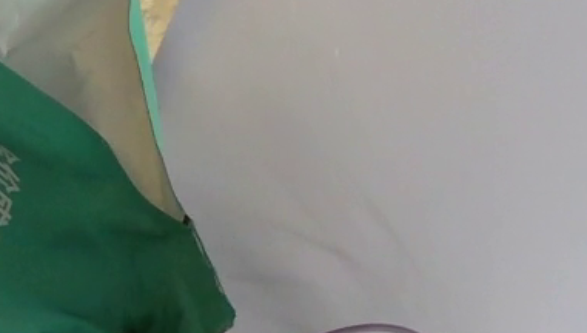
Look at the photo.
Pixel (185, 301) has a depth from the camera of 143 millimetres.
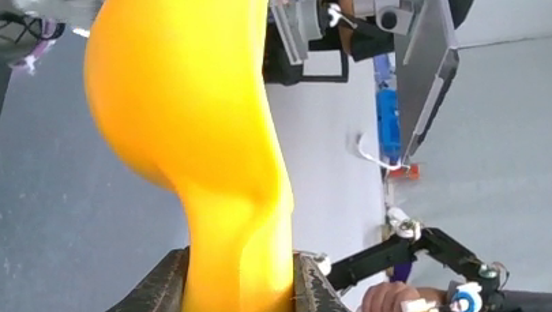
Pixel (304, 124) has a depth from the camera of 2983 millimetres.
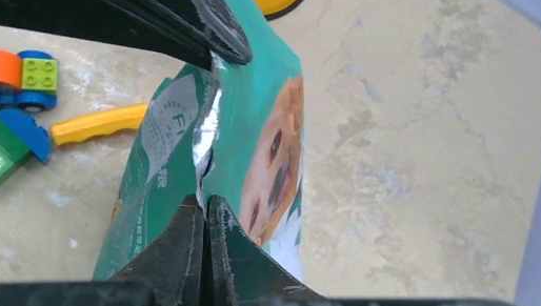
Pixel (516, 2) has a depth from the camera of 753 millimetres.
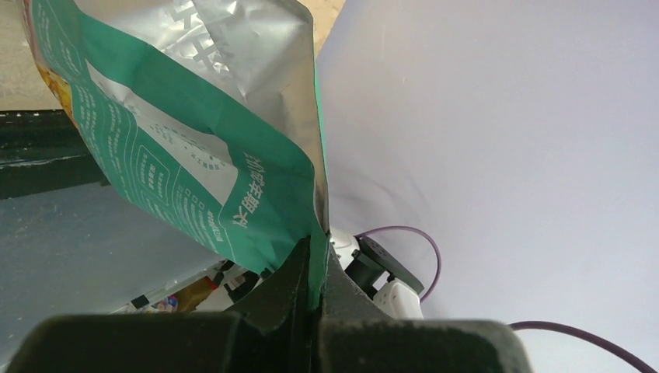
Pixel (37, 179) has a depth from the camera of 385 millimetres.
